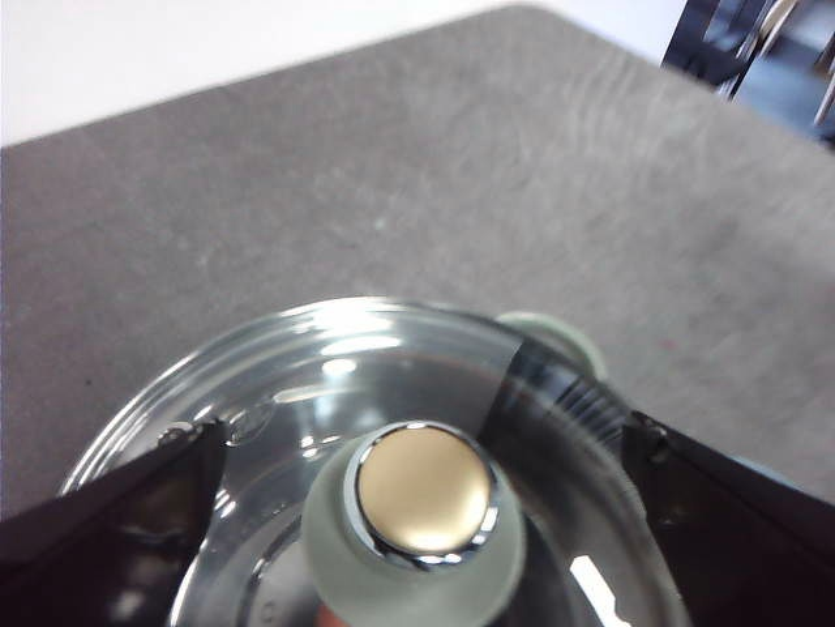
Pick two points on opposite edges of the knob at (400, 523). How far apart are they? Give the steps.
Real span: about 7.0 cm
Endpoints: (302, 523), (522, 523)
Span in pixels = 522 - 302 = 220 px
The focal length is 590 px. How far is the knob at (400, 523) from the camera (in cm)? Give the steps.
Distance from the camera = focal length * real span / span in pixels = 590 * 7.0 / 220 = 18.8 cm
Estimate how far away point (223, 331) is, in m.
0.44
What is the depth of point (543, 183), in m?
0.61
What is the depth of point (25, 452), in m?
0.37
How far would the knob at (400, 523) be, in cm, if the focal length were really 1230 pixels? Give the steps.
Distance from the camera = focal length * real span / span in pixels = 1230 * 7.0 / 220 = 39.1 cm
